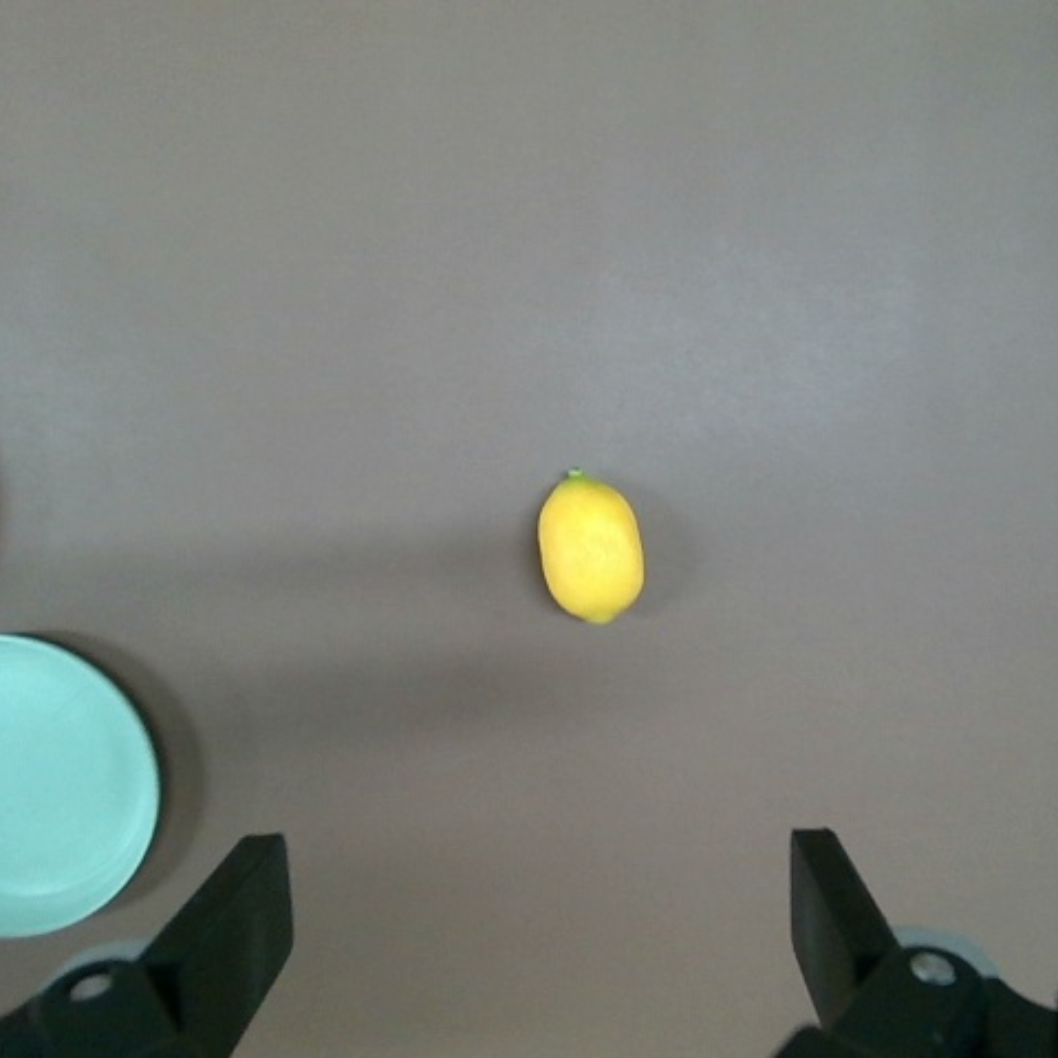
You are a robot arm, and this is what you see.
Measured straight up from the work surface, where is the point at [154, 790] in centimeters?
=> 1.5 cm
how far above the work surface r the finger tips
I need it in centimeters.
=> 38.3 cm
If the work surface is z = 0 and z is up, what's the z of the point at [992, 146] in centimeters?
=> 0.0 cm
